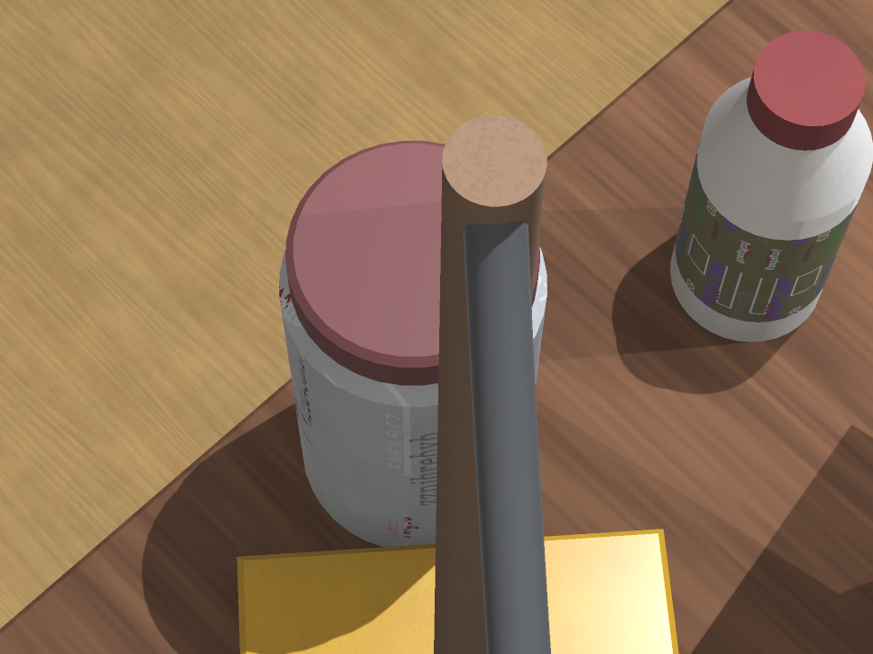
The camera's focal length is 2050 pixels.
Of the spot at (768, 12) and the bottle at (773, 190), the camera is closer to the bottle at (773, 190).
Of the spot at (380, 286) and the spot at (340, 618), nearest the camera position is the spot at (380, 286).
The distance between the lens and the spot at (406, 559) is 0.600 metres.
